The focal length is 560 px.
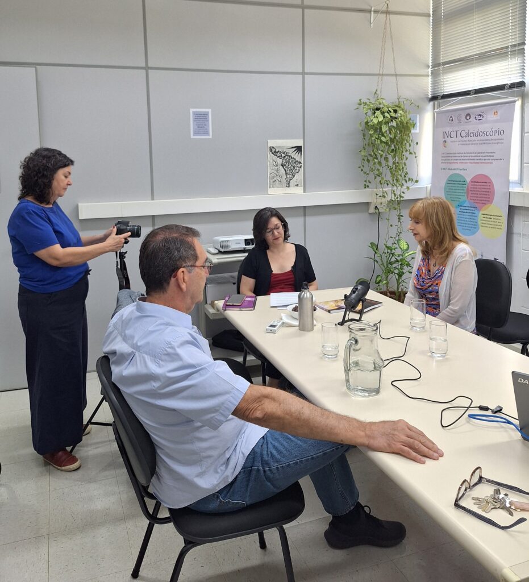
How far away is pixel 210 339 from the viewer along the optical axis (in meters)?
4.39

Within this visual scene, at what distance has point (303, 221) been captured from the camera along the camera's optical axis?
15.5ft

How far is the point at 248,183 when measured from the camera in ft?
14.9

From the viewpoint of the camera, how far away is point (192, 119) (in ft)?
14.0

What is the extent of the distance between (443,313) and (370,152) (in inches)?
91.8

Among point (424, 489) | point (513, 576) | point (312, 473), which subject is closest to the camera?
point (513, 576)

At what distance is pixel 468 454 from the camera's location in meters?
1.47

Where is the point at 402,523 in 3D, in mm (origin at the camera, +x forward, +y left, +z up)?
(2355, -586, -987)

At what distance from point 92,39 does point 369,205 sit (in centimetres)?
258

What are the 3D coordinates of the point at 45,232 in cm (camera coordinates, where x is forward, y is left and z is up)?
(271, 107, 28)

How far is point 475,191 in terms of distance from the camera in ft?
15.1

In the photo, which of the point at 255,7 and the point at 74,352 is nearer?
the point at 74,352

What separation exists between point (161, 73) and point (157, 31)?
29 centimetres

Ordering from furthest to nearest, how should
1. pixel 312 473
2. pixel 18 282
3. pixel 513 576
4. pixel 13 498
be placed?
pixel 18 282 → pixel 13 498 → pixel 312 473 → pixel 513 576

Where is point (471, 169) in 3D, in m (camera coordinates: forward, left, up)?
(4.61, -1.72, 1.01)

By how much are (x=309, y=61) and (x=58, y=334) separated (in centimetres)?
304

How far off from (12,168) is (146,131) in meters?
0.99

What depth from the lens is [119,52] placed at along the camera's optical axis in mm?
4008

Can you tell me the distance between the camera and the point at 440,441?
1541mm

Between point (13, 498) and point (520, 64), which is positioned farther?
point (520, 64)

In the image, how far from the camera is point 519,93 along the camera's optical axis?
417cm

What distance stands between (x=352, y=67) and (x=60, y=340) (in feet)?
11.0

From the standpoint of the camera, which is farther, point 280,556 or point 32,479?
point 32,479
